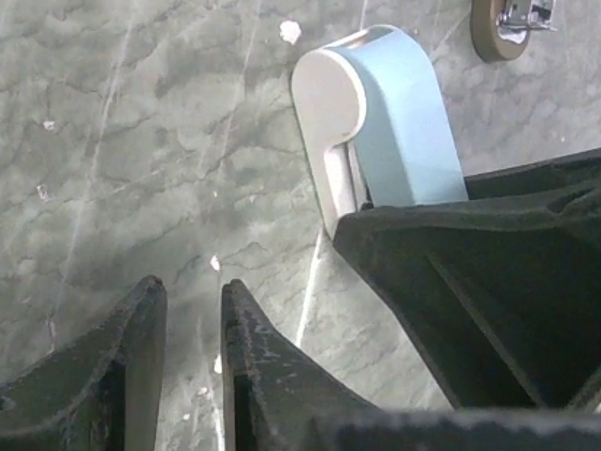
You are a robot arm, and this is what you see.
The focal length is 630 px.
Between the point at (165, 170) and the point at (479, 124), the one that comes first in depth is the point at (165, 170).
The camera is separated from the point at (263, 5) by 17.1 cm.
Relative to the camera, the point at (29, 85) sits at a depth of 13.1 cm.
